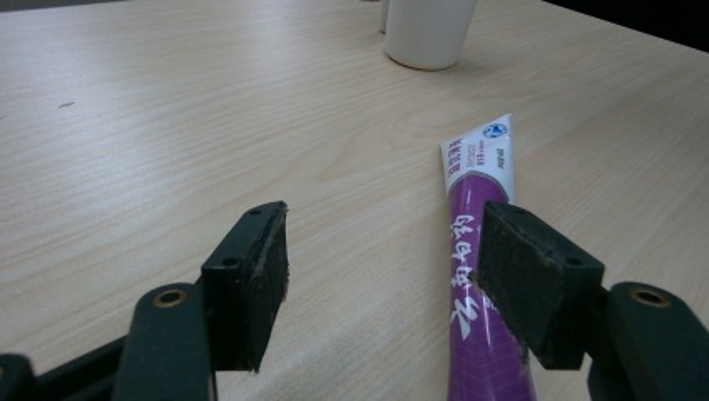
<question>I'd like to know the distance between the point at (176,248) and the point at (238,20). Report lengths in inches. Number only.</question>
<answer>11.3</answer>
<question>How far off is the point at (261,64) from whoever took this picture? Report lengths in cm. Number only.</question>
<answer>29.7</answer>
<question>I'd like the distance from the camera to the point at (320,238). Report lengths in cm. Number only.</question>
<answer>17.3</answer>
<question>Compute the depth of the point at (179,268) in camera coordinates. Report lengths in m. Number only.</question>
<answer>0.153</answer>
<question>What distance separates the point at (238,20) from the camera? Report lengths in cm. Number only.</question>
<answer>36.2</answer>
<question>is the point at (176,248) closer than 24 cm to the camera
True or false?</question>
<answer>true</answer>
